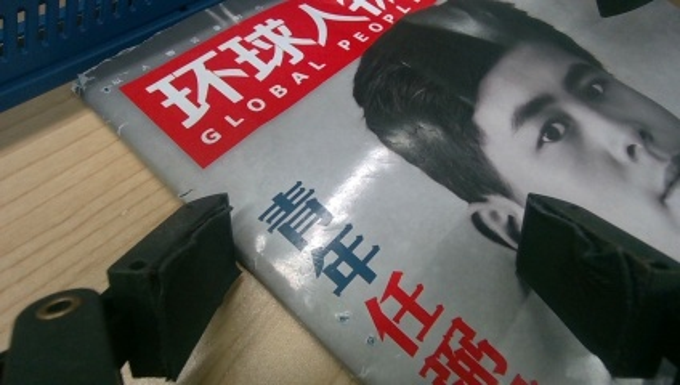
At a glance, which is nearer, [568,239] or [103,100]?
[568,239]

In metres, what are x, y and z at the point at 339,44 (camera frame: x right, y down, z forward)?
(0.000, -0.060, 0.141)

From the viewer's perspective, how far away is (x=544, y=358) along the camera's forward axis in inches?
3.50

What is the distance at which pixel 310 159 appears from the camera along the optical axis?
0.367 ft

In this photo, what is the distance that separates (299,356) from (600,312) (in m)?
0.067

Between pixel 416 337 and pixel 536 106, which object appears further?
pixel 536 106

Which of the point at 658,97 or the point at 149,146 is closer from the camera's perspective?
the point at 149,146

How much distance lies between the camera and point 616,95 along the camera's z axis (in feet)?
0.452

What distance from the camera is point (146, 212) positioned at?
4.15 inches

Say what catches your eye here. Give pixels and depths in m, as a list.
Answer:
- cover (337, 161): 0.112 m

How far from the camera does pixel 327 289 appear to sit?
0.304ft

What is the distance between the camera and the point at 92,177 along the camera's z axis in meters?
0.110

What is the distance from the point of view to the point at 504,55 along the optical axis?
0.474ft

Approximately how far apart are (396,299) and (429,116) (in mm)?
67

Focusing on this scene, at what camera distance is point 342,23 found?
14.9cm

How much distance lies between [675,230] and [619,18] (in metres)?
0.112

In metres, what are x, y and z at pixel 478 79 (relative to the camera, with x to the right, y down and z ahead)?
(0.055, -0.044, 0.136)

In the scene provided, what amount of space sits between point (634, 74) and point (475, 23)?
0.225ft
